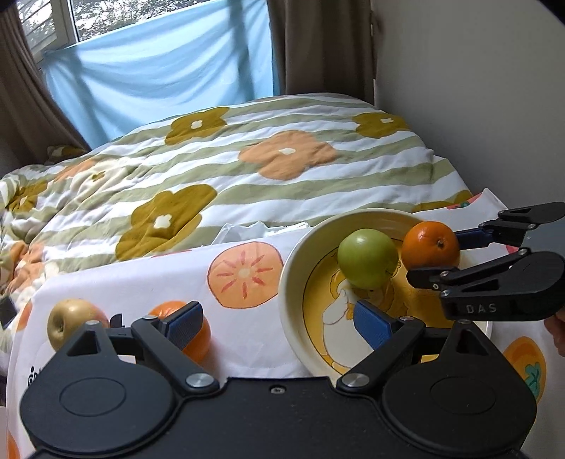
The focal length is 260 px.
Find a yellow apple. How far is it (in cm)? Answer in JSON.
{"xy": [69, 327], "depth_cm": 17.7}
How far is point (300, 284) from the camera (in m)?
0.237
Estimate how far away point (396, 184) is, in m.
0.613
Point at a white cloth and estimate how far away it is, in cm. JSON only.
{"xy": [141, 293], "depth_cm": 26.4}
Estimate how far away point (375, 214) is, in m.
0.266
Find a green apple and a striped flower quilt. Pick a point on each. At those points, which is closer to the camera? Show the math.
Green apple: pixel (367, 258), depth ≈ 21.2 cm
Striped flower quilt: pixel (247, 166), depth ≈ 71.8 cm
Comparison: 21.2 < 71.8
Closer to the camera: green apple
